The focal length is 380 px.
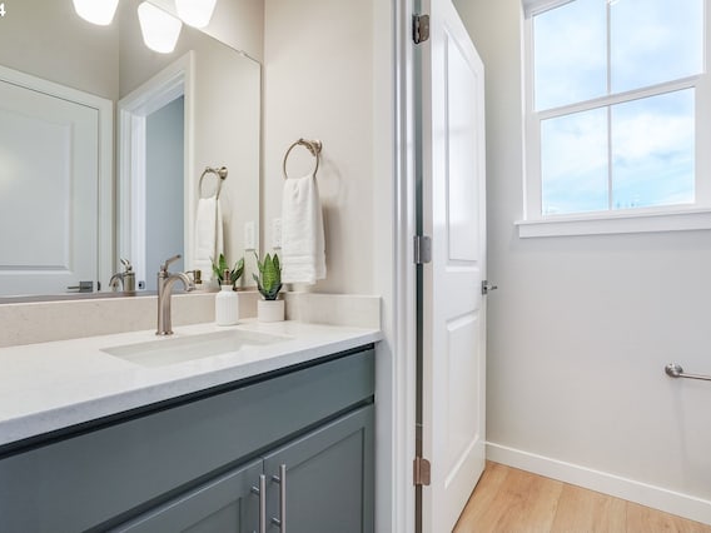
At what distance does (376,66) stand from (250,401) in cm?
103

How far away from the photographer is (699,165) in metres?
1.50

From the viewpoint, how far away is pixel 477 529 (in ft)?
4.70

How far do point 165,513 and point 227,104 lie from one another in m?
1.34

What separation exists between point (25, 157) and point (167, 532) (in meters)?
0.94

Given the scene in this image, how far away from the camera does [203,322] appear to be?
4.29ft

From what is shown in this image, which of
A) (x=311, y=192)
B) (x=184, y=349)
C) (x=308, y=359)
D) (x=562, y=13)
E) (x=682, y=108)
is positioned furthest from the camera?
(x=562, y=13)

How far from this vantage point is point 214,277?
1.40m

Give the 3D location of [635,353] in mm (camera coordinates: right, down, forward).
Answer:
(1165, 363, 1597)

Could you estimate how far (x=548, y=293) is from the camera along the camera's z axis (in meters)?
1.79

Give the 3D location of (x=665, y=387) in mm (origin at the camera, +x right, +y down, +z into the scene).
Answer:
(1238, 483, 1534)

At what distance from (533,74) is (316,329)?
169cm

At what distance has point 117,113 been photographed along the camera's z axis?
3.65 ft

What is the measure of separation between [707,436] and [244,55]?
2300mm

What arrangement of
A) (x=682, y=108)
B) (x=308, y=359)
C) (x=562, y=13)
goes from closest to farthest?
(x=308, y=359) < (x=682, y=108) < (x=562, y=13)

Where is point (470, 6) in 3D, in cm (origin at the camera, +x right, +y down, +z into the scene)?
(60, -136, 199)

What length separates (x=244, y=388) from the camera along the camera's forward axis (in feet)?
2.44

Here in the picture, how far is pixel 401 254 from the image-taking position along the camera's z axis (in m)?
1.17

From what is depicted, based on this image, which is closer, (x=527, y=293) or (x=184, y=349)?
(x=184, y=349)

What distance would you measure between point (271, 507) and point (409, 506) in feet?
1.92

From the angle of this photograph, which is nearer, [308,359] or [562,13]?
[308,359]

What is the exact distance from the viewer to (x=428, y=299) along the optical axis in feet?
3.99

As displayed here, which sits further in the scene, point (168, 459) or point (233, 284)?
point (233, 284)
